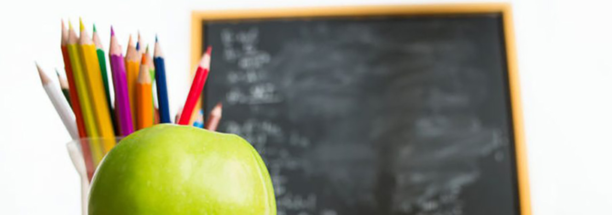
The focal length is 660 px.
<question>Planning a pinch grasp on the orange pencil located at x=133, y=75: how wide is it? In millimeters, please.</question>
<answer>7 mm</answer>
<question>Can you tell how far the orange pencil located at x=133, y=75 is from the camera?
1: 387 mm
2: 84 mm
3: 180 mm
4: 831 mm</question>
<answer>1</answer>
<question>How much is the width of the purple pencil located at x=120, y=86? In millimeters, please.</question>
<answer>7 mm</answer>
<question>Distance from the orange pencil located at x=133, y=75 to the green pencil located at x=104, y=75? In millimeters, please.</question>
<answer>16 mm</answer>
